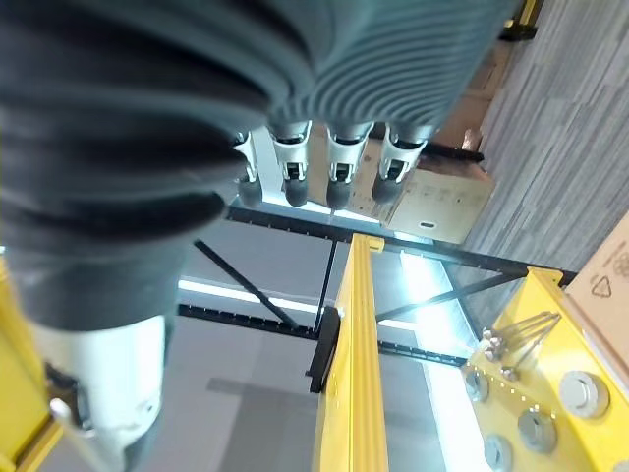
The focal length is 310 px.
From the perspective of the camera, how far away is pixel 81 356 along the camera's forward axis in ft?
0.221

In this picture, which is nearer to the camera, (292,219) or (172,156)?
(172,156)

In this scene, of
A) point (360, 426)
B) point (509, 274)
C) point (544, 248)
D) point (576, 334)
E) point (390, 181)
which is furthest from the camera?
point (544, 248)

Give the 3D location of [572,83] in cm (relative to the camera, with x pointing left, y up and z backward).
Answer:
(-93.6, 57.3, -105.7)

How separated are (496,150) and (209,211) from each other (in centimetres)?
176.3

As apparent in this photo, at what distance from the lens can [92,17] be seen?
41 millimetres

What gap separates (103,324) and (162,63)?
0.052m

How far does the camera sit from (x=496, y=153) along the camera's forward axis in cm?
147.3

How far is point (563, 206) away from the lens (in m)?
1.020

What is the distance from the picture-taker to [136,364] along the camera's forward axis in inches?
2.92

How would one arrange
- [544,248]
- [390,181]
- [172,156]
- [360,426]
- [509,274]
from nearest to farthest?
[172,156] → [390,181] → [360,426] → [509,274] → [544,248]

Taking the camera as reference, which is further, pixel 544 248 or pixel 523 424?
pixel 544 248

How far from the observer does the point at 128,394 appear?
0.076 metres

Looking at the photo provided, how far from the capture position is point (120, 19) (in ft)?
0.140

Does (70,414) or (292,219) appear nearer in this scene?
(70,414)

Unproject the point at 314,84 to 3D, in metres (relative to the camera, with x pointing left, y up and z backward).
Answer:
(-0.004, 0.041, -0.077)

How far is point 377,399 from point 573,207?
0.977 m

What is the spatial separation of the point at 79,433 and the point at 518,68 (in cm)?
189.4

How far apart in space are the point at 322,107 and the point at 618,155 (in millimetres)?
1174

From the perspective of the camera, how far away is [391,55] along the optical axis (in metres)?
0.075

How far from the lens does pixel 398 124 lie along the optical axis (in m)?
0.105

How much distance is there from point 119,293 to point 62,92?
0.038 meters

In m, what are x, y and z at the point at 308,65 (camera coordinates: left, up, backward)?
(-0.002, 0.039, -0.065)
